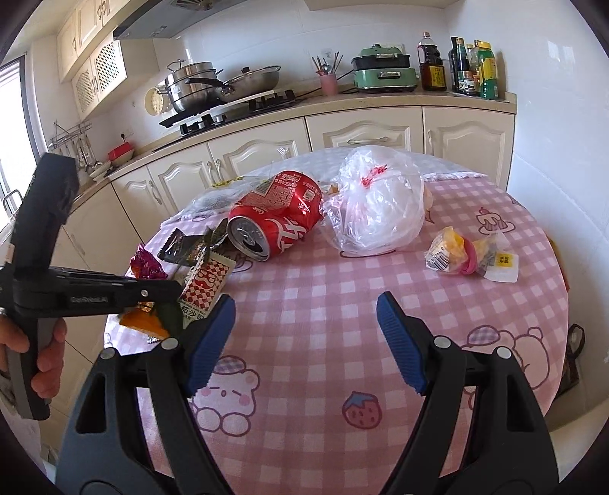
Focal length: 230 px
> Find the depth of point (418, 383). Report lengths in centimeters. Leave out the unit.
6.2
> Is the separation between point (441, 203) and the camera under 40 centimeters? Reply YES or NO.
YES
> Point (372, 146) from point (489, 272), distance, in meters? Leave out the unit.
0.164
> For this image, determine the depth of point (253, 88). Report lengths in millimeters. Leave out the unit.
849
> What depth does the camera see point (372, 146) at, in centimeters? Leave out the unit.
21.9
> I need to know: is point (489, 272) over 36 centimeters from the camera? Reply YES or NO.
NO
